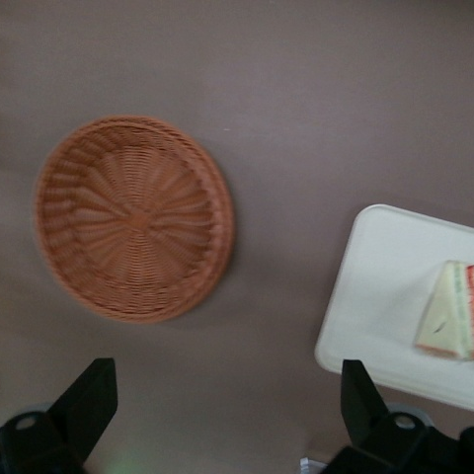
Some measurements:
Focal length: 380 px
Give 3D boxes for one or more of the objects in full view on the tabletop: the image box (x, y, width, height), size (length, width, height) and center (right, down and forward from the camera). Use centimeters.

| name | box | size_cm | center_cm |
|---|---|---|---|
| brown wicker basket | [36, 116, 198, 206] | [28.4, 28.2, 5.9] | [-14.4, -2.4, 57.2] |

